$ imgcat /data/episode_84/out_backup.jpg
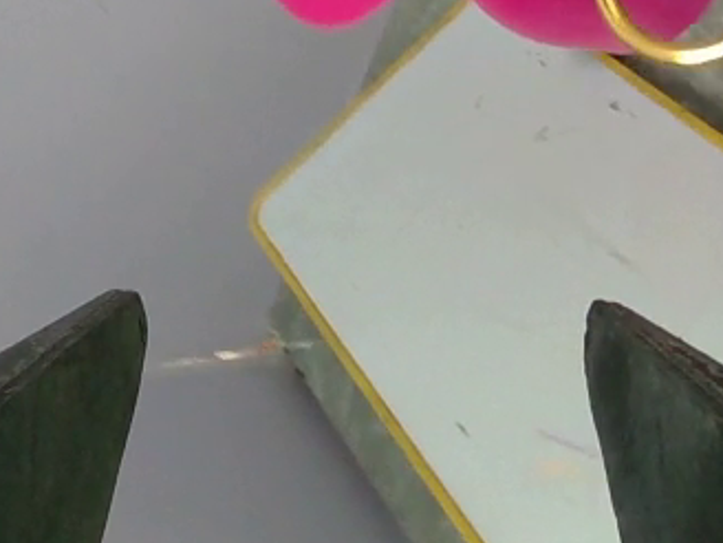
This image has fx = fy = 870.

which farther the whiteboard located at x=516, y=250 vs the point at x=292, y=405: the point at x=292, y=405
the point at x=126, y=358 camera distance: 11.4 centimeters
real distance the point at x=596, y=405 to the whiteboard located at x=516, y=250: 31.1 centimeters
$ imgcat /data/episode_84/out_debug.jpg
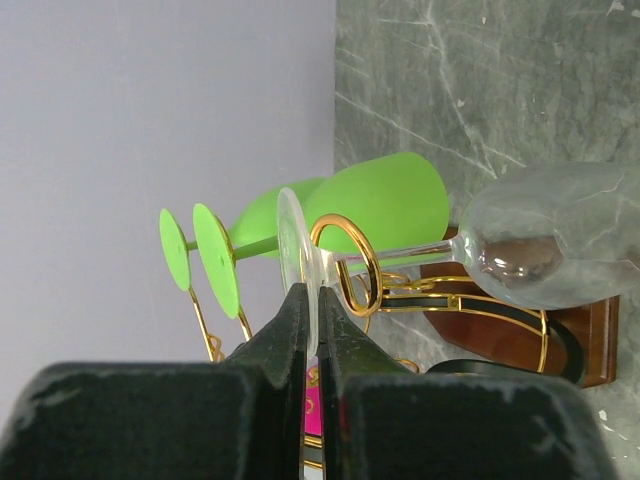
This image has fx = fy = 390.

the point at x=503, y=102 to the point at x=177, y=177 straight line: 40.9 centimeters
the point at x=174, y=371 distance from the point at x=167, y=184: 54.4 centimeters
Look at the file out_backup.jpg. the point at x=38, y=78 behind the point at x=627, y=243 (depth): 11.3 centimeters
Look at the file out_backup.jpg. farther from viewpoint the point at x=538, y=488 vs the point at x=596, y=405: the point at x=538, y=488
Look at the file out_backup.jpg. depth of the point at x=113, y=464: 11.2 centimeters
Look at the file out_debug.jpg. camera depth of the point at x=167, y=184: 53.4 centimeters
